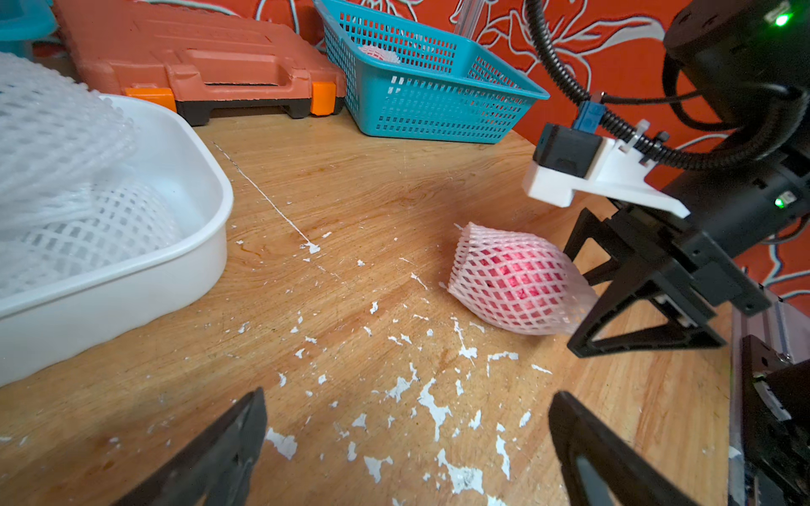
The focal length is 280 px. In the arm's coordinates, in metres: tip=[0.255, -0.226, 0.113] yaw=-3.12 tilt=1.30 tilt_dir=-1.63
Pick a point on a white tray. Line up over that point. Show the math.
White tray: at (125, 308)
Spot straight below the gripper: (360, 472)
Gap right in the image ≈ -0.138 m
Gap up in the image ≈ 0.053 m
Image right, in the arm's axes = (cos(yaw), sin(yaw)) = (cos(-3.12), sin(-3.12)) = (-1.000, -0.022)
Image up, in the arm's axes = (-sin(yaw), cos(yaw)) = (0.022, -1.000)
Move = gap right × image right + gap up × image up = -0.138 × (-1.000, -0.022) + 0.053 × (0.022, -1.000) = (0.139, -0.050) m
Goal = tip + move = (0.255, -0.226) + (0.139, -0.050) = (0.394, -0.276) m
Distance to move = √(0.139² + (-0.050)²) = 0.148 m
Lined up before the move (within 0.02 m)? 0.148 ≥ 0.02, so no
